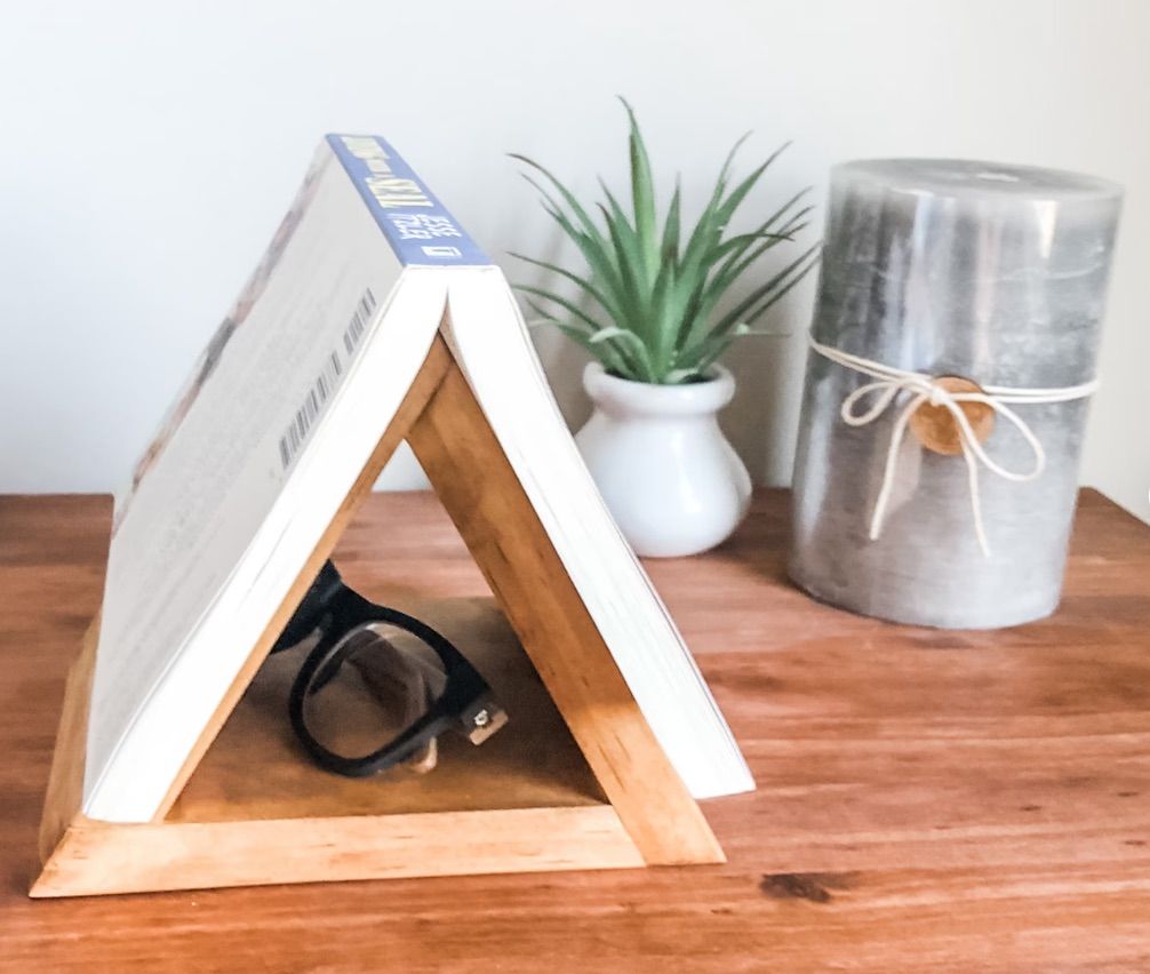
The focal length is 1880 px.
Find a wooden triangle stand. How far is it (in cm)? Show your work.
Pixel: (433, 812)
Endpoints: (31, 893), (606, 651)
Size in pixels = √((606 - 31)² + (893 - 651)²) = 624 px
Actual size ≈ 16.4 cm
Depth = focal length × actual size / size in pixels = 1880 × 16.4 / 624 = 49.4 cm
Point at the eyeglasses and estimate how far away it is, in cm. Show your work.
Pixel: (377, 684)
Endpoints: (285, 628), (481, 743)
Size in pixels = √((481 - 285)² + (743 - 628)²) = 227 px
Actual size ≈ 6.4 cm
Depth = focal length × actual size / size in pixels = 1880 × 6.4 / 227 = 53.0 cm
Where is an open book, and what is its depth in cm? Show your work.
Pixel: (313, 453)
Endpoints: (82, 807), (506, 282)
Size in pixels = √((506 - 82)² + (807 - 282)²) = 675 px
Actual size ≈ 17.2 cm
Depth = focal length × actual size / size in pixels = 1880 × 17.2 / 675 = 47.9 cm
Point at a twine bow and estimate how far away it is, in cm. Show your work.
Pixel: (952, 406)
Endpoints: (844, 399), (1039, 442)
Size in pixels = √((1039 - 844)² + (442 - 399)²) = 200 px
Actual size ≈ 6.7 cm
Depth = focal length × actual size / size in pixels = 1880 × 6.7 / 200 = 63.0 cm
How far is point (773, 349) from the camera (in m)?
0.773
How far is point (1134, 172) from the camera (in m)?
0.789
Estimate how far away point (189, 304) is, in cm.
72.6
